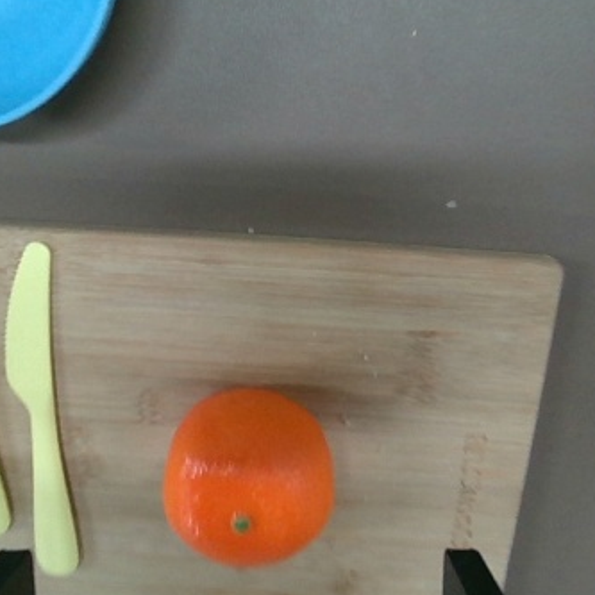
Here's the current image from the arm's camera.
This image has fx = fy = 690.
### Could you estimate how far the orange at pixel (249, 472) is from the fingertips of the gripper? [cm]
11.1 centimetres.

